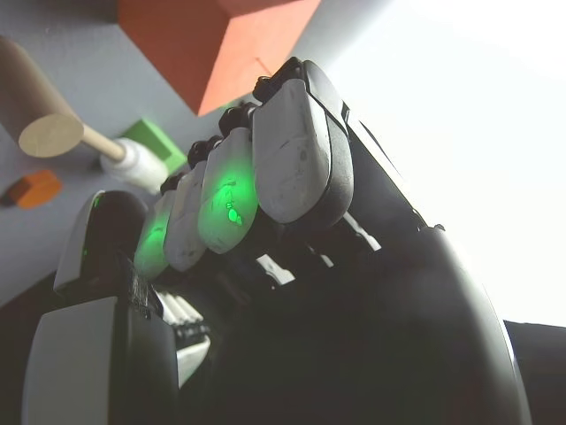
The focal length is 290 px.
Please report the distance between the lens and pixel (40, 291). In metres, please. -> 0.627 meters
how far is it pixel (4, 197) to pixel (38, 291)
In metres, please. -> 0.434 meters
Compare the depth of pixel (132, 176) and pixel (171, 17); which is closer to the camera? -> Pixel (171, 17)
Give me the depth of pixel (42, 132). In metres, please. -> 0.180 meters
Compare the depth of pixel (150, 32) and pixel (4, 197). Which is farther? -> Pixel (4, 197)
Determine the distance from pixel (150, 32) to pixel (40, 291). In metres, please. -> 0.677 meters
